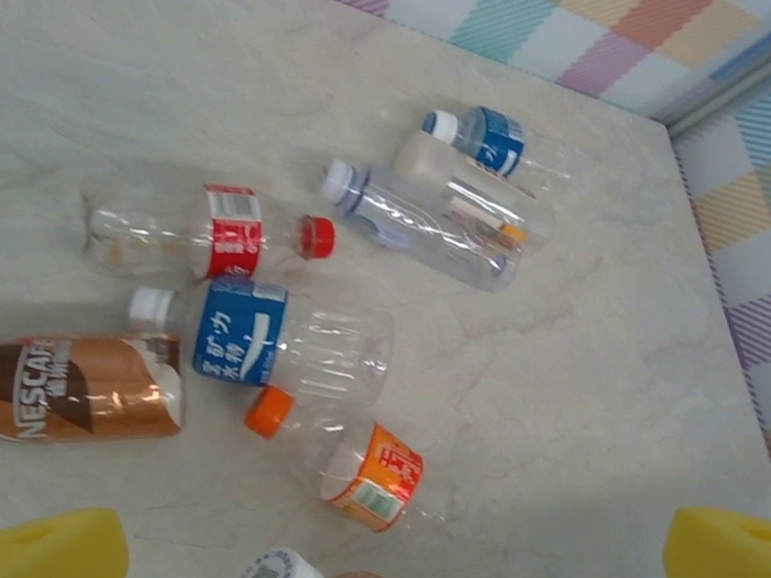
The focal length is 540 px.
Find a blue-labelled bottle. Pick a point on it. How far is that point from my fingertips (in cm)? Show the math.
Where the fingertips would meet: at (394, 536), depth ≈ 9.3 cm
Blue-labelled bottle: at (249, 333), depth ≈ 31.6 cm
Forward = object depth - fingertip depth = 31.6 - 9.3 = 22.3 cm
Right of the fingertips ≈ -8.3 cm
Down from the fingertips ≈ -3.4 cm
Straight-line distance = sqrt(forward^2 + right^2 + down^2) = sqrt(22.3^2 + (-8.3)^2 + (-3.4)^2) = 24.0 cm
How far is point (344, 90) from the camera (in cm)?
49.6
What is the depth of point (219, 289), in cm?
31.9
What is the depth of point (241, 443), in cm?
35.3
